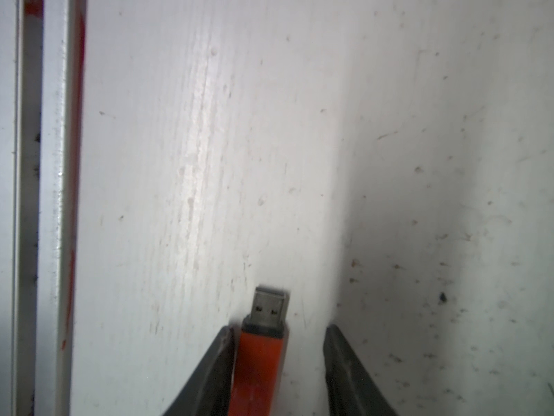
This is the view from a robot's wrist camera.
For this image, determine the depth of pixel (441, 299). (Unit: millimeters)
96 mm

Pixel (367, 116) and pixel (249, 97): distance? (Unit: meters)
0.046 m

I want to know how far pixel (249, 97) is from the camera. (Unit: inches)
3.5 in

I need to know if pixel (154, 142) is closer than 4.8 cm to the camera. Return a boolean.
false

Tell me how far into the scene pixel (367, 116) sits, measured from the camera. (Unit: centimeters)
8.9 cm

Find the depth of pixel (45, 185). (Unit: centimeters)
9.3 cm

